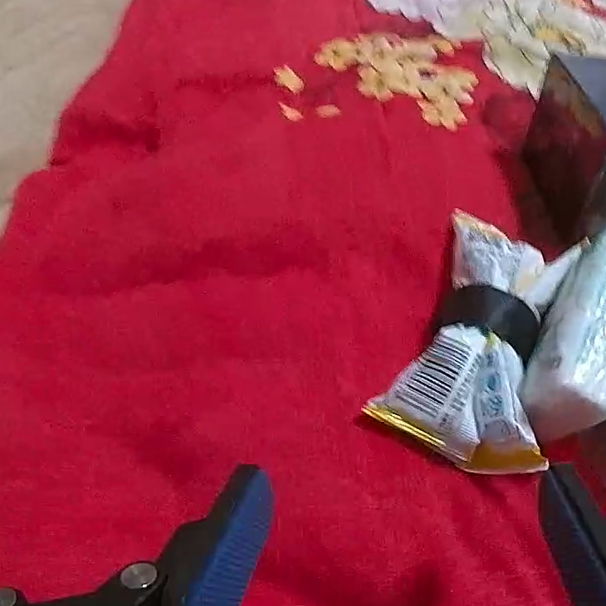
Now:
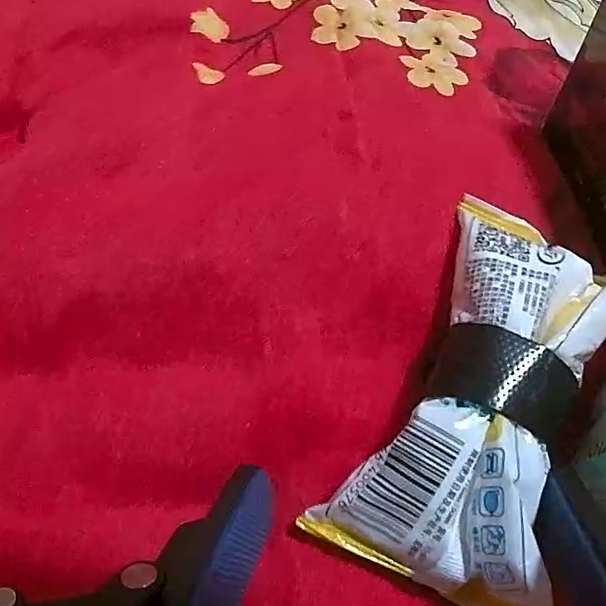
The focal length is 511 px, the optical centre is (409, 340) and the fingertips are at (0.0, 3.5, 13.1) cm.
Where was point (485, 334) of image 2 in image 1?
[478, 291]
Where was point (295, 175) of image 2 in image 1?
[350, 183]
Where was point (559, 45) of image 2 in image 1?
[534, 91]
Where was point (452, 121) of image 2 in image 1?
[455, 148]
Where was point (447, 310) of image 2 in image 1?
[452, 278]
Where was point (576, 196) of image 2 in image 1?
[541, 194]
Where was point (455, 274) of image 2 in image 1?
[455, 258]
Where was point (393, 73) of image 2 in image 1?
[414, 115]
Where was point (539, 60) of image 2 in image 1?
[518, 102]
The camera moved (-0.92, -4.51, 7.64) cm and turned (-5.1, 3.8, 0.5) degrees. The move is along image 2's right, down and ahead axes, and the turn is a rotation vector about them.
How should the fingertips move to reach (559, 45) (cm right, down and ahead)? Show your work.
Match in image 1: (534, 91)
Lens distortion: too large to triangulate
Depth: about 19.1 cm
Right of the camera: about 6.6 cm
Down from the camera: about -13.0 cm
Offset = (right, down, depth) - fingertips = (6.6, -13.0, 19.1) - (0.0, 3.5, 13.1) = (6.6, -16.5, 6.0) cm
Between the fingers? no
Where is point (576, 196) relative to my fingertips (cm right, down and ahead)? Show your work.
Match in image 1: (541, 194)
Lens distortion: significant, but it mostly cancels in the depth
With the camera's turn undone = (541, 194) rotated by (5.1, -3.8, -0.5) degrees = (507, 145)
Shift in x = 507 - 576 = -69 px
Pixels from centre = 507 - 409 = 98 px
Depth = (focal length * move right - pixels from centre * move ahead) / shift = (511 * (-0.92) - 98 * 7.64) / (-69) = (-470.12 - 748.72) / (-69) = -1218.84 / (-69) = 17.7 cm
Right of the camera: about 6.2 cm
Down from the camera: about -5.3 cm
Offset = (right, down, depth) - fingertips = (6.2, -5.3, 17.7) - (0.0, 3.5, 13.1) = (6.2, -8.8, 4.6) cm
Between the fingers? no
